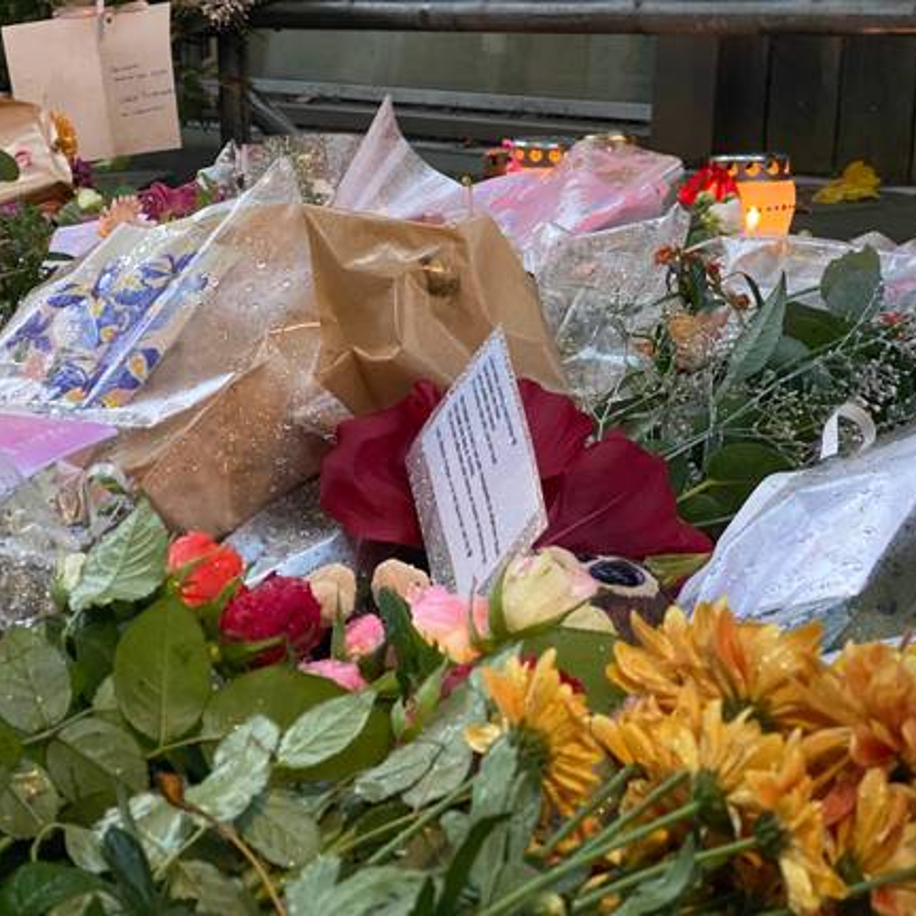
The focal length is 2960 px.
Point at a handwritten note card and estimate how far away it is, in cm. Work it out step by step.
Pixel: (478, 476)
Opposite edges: (469, 592), (492, 336)
Size in pixels = √((492 - 469)² + (592 - 336)²) = 257 px
True size ≈ 16.4 cm
Depth = focal length · true size / size in pixels = 2960 · 16.4 / 257 = 188.9 cm
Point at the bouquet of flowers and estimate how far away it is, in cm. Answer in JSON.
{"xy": [779, 372], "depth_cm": 232.4}
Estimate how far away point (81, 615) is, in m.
1.72
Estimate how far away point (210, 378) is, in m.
2.16
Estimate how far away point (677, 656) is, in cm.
144.6
